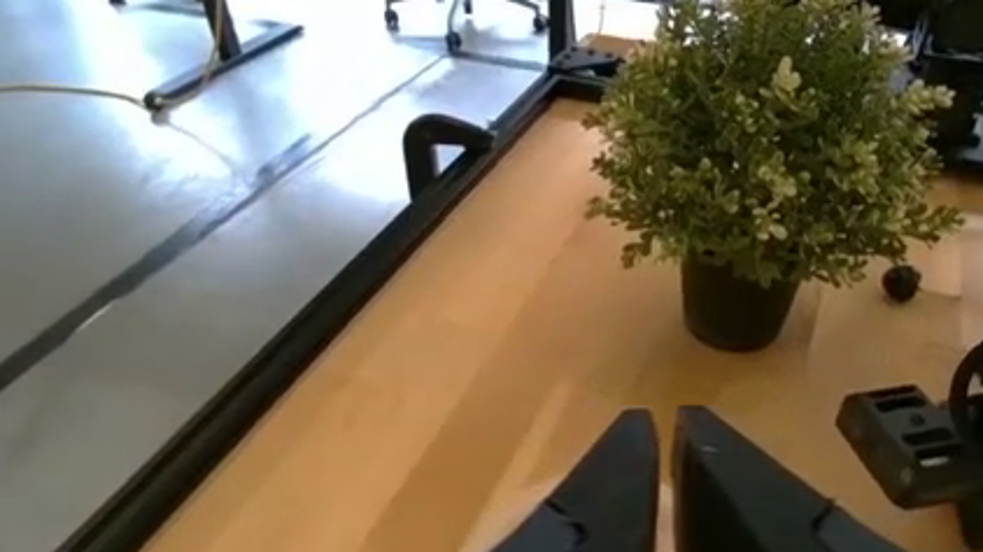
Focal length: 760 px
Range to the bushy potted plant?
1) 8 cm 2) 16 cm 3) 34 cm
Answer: 3
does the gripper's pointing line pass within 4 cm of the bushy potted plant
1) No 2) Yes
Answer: 1
